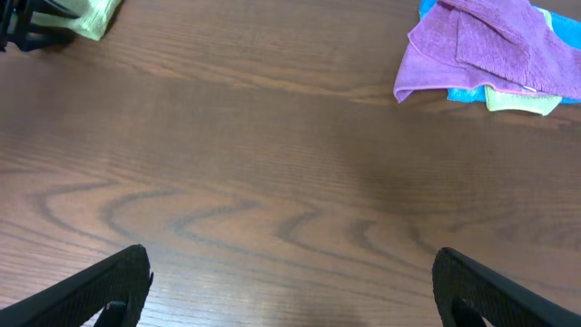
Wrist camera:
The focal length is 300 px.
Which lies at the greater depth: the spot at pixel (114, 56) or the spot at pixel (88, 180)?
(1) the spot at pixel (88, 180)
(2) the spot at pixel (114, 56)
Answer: 2
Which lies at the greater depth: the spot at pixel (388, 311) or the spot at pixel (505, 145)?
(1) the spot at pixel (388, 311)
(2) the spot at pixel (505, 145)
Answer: 2
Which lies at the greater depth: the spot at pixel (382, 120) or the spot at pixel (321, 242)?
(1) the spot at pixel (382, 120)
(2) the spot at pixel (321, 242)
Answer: 1
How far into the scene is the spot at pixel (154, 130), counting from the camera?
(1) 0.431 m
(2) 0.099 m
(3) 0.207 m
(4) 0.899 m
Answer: 1
